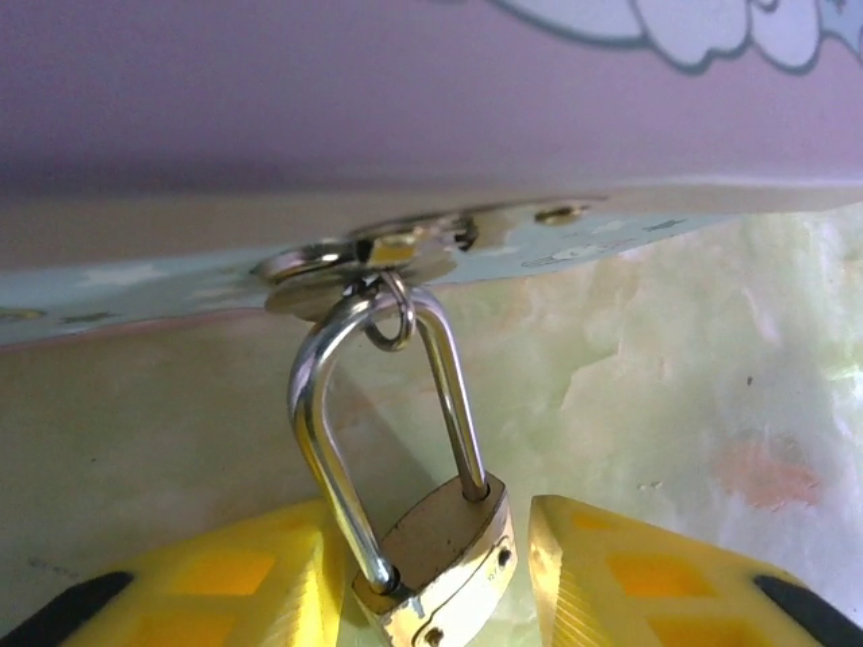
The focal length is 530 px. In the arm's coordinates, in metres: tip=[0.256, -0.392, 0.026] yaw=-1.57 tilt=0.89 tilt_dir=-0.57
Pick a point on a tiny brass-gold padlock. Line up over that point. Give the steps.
Tiny brass-gold padlock: at (438, 541)
Where the gripper would land: (437, 488)
Offset right in the image ≈ -0.003 m
Offset up in the image ≈ -0.008 m
Image right, in the arm's axes = (cos(yaw), sin(yaw)) = (cos(-1.57), sin(-1.57)) = (0.001, -1.000)
Image up, in the arm's axes = (-sin(yaw), cos(yaw)) = (1.000, 0.001)
Move = offset right × image right + offset up × image up = -0.003 × (0.001, -1.000) + (-0.008) × (1.000, 0.001) = (-0.008, 0.003) m
Goal = tip + move = (0.256, -0.392) + (-0.008, 0.003) = (0.248, -0.389) m
Length of the move = √((-0.008)² + 0.003²) = 0.009 m
Lined up before the move (within 0.02 m)? 0.009 < 0.02, so yes
